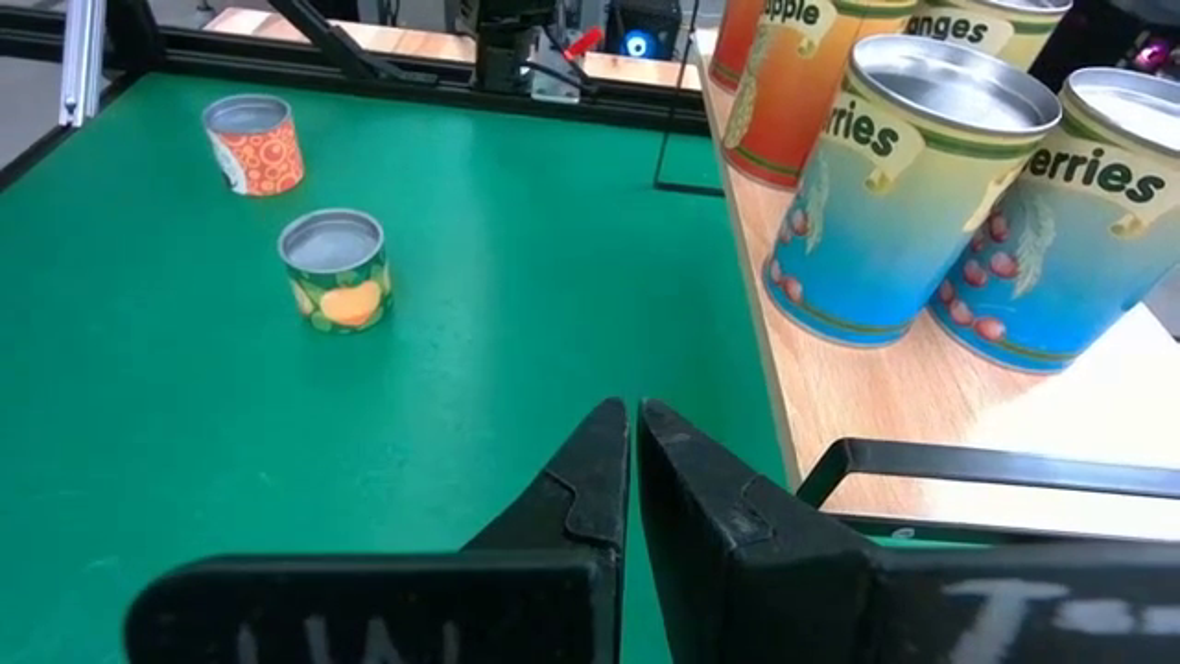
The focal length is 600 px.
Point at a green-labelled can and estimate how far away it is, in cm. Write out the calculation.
Position in the image: (334, 240)
Opposite edges: (325, 211), (346, 333)
Size in the image = √((346 − 325)² + (333 − 211)²) = 124 px
Physical size ≈ 8.4 cm
Distance = focal length × physical size ÷ size in the image = 600 × 8.4 ÷ 124 = 40.6 cm
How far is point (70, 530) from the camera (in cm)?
29.8
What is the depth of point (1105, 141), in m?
0.189
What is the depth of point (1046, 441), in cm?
21.8
